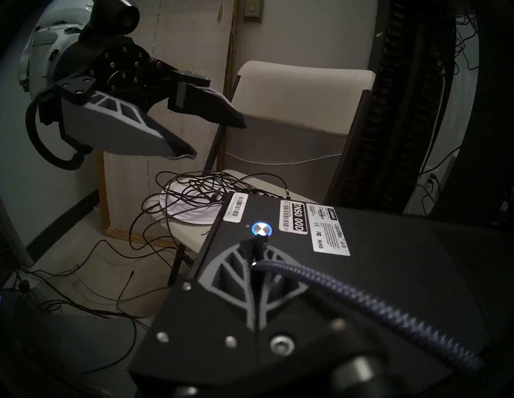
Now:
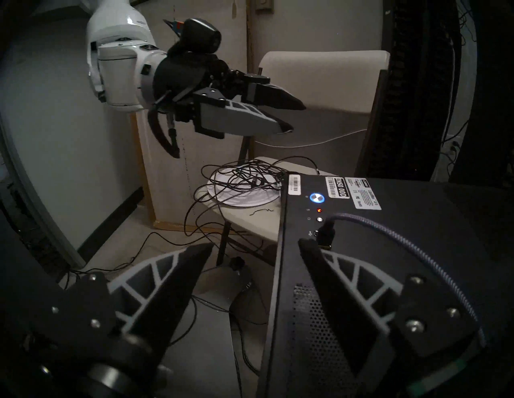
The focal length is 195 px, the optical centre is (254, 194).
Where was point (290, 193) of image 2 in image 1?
[226, 218]
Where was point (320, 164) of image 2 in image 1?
[291, 186]
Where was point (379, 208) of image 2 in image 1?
[347, 253]
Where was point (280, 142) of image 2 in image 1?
[254, 158]
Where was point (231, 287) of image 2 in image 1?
hidden
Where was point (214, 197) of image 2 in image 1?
[164, 210]
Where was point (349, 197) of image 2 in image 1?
[306, 232]
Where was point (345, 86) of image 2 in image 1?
[324, 105]
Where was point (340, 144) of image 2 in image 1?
[314, 167]
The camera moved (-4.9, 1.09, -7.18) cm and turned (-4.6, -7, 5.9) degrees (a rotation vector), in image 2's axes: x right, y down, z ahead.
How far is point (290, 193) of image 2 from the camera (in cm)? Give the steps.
Match in image 1: (226, 218)
Lens distortion: small
With the camera's turn undone = (226, 218) rotated by (4.6, 7, -5.9) degrees = (252, 204)
Disparity in x = 252 - 290 = -38 px
Pixels from centre = 252 - 254 = -2 px
Depth = (focal length · move right - pixels from centre · move ahead) / disparity = (195 · (-4.9) - (-2) · (-7.18)) / (-38) = (-955.5 - 14.36) / (-38) = -969.86 / (-38) = 25.5 cm
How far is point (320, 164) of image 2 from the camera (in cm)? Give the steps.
Match in image 1: (291, 186)
Lens distortion: small
With the camera's turn undone = (291, 186) rotated by (4.6, 7, -5.9) degrees = (315, 165)
Disparity in x = 315 - 320 = -5 px, too small to triangulate
Depth ≈ 111.1 cm
